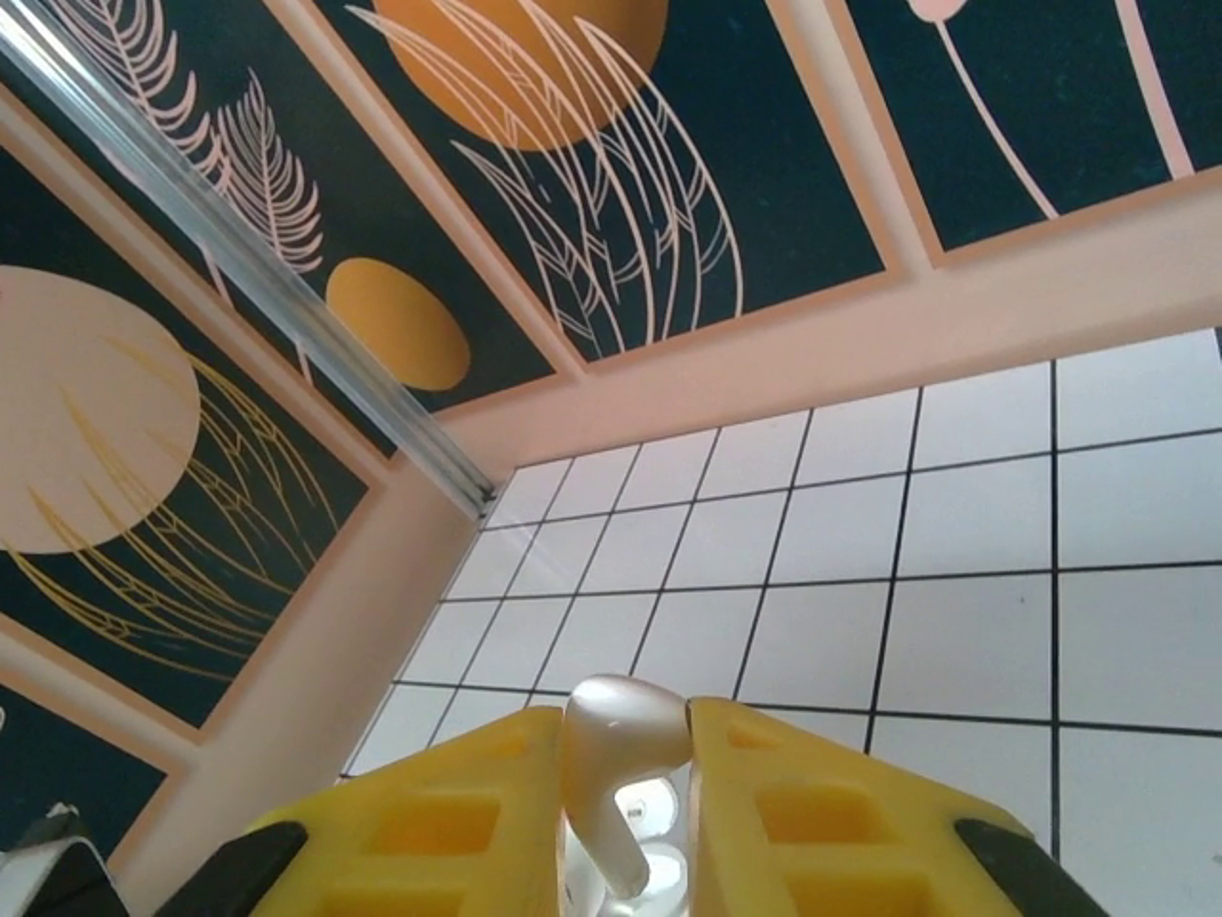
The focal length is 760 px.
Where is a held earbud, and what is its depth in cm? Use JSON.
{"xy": [615, 736], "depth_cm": 9.1}
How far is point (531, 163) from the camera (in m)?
0.62
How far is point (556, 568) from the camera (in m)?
0.76
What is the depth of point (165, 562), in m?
0.71
